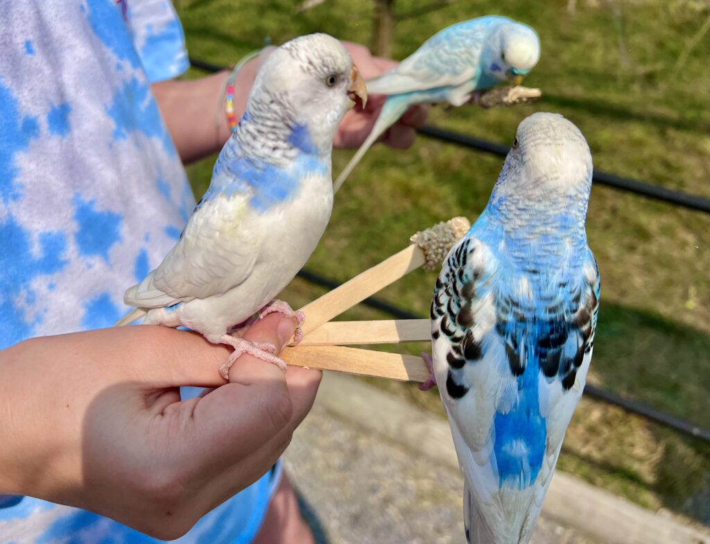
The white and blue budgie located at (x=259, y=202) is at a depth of 11.8 inches.
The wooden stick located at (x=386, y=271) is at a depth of 12.9 inches.
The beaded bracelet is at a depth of 15.7 inches.
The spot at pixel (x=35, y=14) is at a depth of 12.7 inches.
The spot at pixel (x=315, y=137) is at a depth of 12.0 inches.
